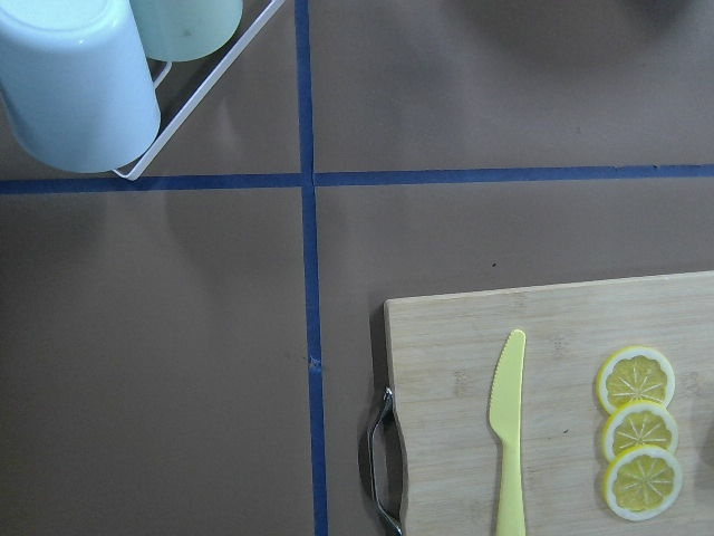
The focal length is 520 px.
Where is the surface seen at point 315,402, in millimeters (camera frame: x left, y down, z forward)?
(31, 96, 381)

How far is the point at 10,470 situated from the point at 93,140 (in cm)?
25.8

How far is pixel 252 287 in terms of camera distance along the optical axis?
0.38m

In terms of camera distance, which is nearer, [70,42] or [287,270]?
[70,42]

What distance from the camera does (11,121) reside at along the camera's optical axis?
0.25 m

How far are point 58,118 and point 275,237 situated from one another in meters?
0.17

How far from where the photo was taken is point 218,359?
0.38 m

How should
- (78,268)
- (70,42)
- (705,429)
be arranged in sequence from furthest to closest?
1. (705,429)
2. (78,268)
3. (70,42)

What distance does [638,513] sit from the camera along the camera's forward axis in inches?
15.24

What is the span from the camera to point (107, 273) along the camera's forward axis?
1.213ft

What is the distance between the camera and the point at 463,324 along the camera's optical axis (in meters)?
0.38

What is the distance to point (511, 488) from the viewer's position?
378mm

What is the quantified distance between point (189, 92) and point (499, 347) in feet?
0.95

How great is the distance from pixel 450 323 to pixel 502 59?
0.20m

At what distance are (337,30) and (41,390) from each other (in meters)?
0.34

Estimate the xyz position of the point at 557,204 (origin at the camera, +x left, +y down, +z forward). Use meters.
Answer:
(-0.152, -0.050, 0.395)

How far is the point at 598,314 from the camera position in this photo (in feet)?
1.27

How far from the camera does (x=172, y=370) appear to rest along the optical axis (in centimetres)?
37.3

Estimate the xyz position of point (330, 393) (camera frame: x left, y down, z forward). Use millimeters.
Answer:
(20, 90, 382)

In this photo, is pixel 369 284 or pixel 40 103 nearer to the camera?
pixel 40 103

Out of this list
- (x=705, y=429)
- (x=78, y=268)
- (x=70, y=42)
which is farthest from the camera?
(x=705, y=429)

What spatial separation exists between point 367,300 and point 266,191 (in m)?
0.11

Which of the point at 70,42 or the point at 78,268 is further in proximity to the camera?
the point at 78,268
